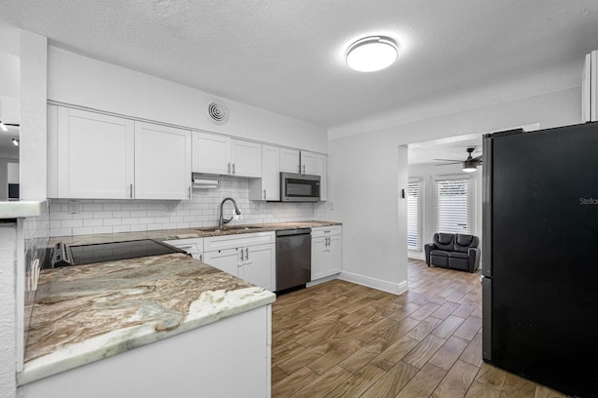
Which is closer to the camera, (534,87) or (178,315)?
(178,315)

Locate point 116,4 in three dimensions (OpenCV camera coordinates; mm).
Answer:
(-1135, -1215, 1699)

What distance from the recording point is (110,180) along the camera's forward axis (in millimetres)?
2471

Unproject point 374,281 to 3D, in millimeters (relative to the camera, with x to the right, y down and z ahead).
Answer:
(1092, 1189, 3844)

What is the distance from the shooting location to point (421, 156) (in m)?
5.29

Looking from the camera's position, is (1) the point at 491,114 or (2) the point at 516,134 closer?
(2) the point at 516,134

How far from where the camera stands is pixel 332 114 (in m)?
3.76

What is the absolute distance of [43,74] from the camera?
2053 mm

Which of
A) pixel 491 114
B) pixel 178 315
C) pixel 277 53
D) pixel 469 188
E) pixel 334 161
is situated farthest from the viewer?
pixel 469 188

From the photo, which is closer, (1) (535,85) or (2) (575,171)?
(2) (575,171)

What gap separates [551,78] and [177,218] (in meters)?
4.05

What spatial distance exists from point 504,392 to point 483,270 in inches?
31.3

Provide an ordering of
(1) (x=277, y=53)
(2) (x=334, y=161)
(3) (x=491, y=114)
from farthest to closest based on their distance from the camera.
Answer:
(2) (x=334, y=161)
(3) (x=491, y=114)
(1) (x=277, y=53)

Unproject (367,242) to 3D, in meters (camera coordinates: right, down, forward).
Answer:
(1.02, 0.65, 3.97)

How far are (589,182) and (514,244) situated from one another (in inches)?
21.9

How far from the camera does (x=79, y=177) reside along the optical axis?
2315 mm

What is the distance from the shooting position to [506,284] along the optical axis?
76.1 inches

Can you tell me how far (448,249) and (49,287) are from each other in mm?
5990

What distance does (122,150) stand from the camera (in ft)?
8.32

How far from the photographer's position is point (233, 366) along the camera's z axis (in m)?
0.87

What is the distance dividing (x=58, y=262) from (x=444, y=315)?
3410mm

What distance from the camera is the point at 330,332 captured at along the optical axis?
256 cm

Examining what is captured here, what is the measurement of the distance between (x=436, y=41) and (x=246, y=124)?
2220 millimetres
